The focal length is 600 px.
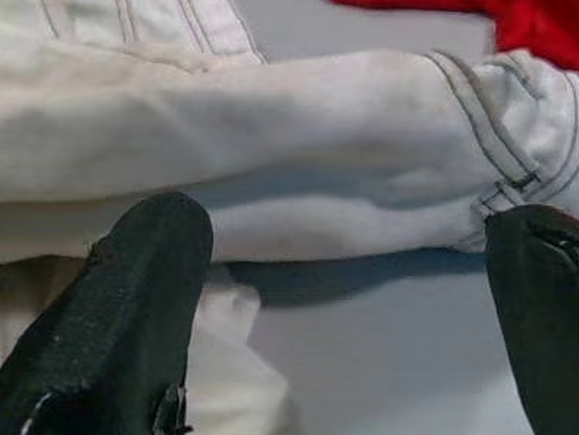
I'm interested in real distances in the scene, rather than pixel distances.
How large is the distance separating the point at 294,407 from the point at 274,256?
0.143 feet

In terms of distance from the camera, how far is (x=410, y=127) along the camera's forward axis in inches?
6.15

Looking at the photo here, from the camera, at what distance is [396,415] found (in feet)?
0.588

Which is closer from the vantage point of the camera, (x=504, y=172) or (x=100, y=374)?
(x=100, y=374)

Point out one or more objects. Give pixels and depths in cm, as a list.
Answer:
- white trousers (266, 138): 14.6 cm

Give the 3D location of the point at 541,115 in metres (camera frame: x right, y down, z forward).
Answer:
(0.079, -0.032, 0.184)

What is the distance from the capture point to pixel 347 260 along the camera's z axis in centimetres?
22.3

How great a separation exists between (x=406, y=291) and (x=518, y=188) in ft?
0.180

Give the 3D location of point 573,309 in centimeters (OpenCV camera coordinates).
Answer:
(3.4, 1.1, 7.2)

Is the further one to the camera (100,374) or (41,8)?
(41,8)

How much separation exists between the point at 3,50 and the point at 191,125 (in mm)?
140

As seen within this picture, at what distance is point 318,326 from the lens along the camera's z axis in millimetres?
204

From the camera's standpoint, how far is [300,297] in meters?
0.213

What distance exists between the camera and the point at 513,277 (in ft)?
0.295

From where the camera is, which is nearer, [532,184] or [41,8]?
[532,184]

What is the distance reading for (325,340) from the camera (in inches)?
7.88

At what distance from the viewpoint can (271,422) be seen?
0.159 m

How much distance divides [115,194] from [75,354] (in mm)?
87
